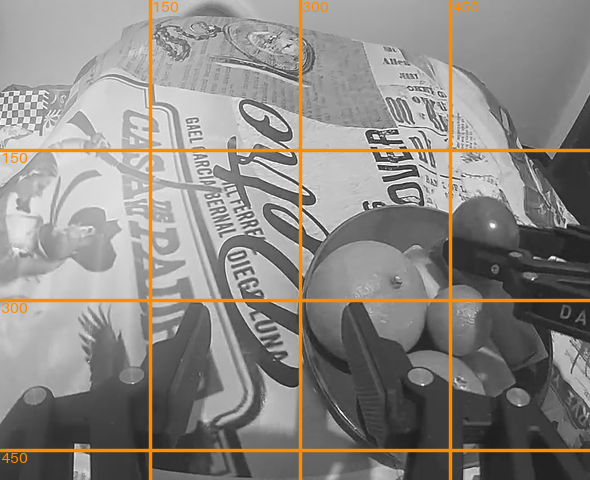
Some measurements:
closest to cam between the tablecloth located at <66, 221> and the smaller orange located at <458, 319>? The smaller orange is closest.
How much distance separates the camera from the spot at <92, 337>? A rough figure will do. Looks like 15 cm.
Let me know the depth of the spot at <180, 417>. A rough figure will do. 7 cm or so.
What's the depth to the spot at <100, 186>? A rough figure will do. About 22 cm from the camera.
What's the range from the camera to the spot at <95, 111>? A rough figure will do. I'd estimate 23 cm.
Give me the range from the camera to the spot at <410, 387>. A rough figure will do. 7 cm, roughly.
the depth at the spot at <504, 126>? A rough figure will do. Depth: 48 cm.
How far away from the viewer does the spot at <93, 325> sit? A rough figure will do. Close to 16 cm.
